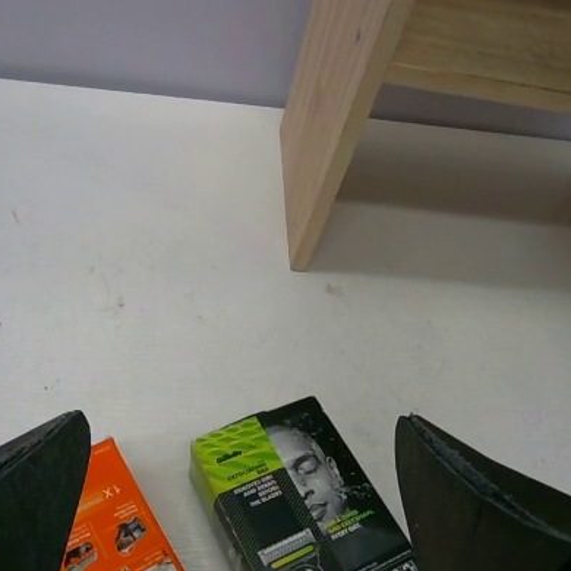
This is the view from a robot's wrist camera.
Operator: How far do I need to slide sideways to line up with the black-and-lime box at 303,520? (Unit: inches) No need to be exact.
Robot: It's 1 inch to the right.
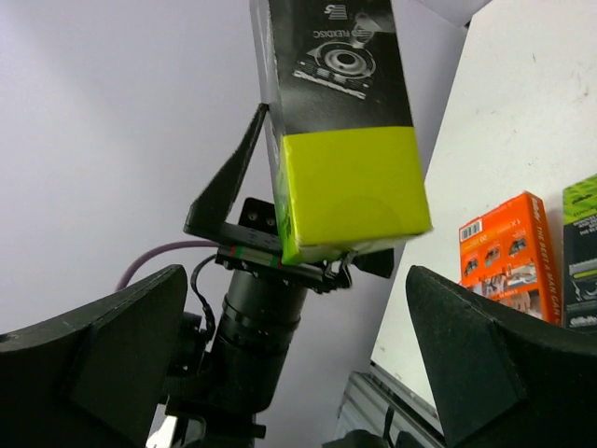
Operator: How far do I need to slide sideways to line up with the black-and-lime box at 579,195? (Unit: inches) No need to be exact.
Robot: It's 10 inches to the right.
